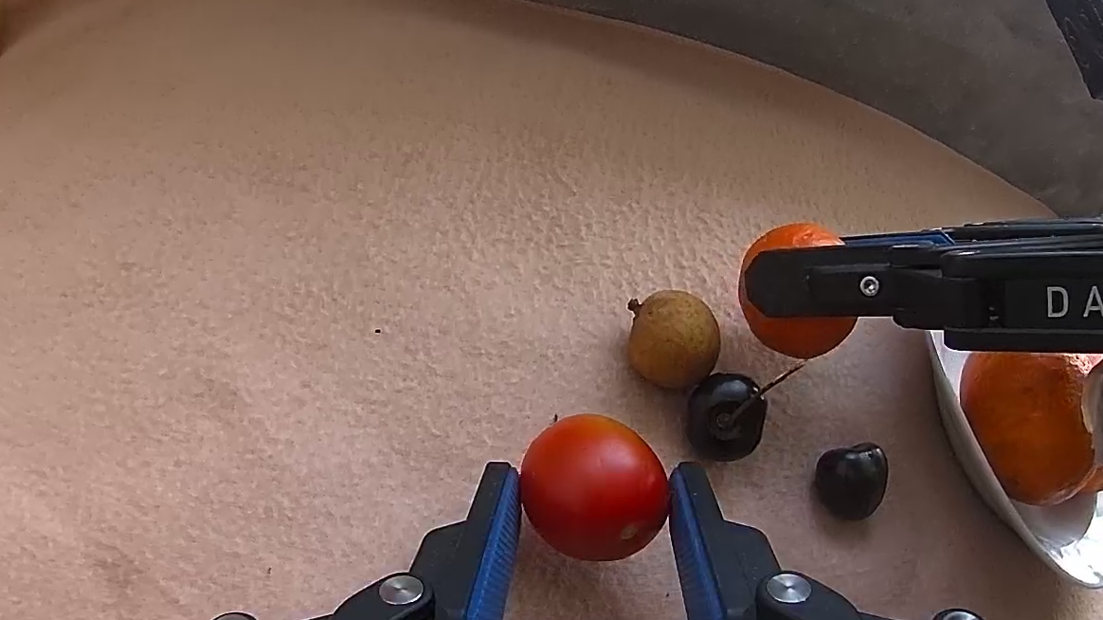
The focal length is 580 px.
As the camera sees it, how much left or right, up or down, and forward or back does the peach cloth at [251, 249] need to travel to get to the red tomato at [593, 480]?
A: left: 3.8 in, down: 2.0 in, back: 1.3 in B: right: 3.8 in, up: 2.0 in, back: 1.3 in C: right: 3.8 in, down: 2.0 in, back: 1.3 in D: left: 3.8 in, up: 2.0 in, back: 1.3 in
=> C
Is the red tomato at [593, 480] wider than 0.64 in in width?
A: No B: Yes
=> B
